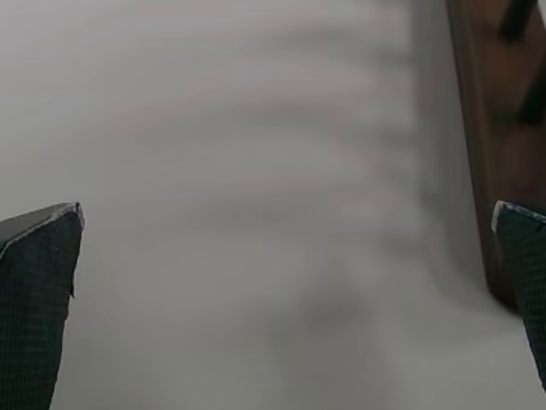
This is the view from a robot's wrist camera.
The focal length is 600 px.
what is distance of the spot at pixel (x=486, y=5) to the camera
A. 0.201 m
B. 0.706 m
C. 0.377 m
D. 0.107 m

A

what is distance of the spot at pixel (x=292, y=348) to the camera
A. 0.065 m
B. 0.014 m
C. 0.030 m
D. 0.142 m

D

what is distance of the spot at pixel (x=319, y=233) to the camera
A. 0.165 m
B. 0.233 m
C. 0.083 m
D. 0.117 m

A

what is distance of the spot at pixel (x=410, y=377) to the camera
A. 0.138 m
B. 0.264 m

A

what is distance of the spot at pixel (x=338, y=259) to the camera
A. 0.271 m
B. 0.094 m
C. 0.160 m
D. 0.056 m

C

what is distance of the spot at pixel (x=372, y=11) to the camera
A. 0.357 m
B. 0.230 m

B

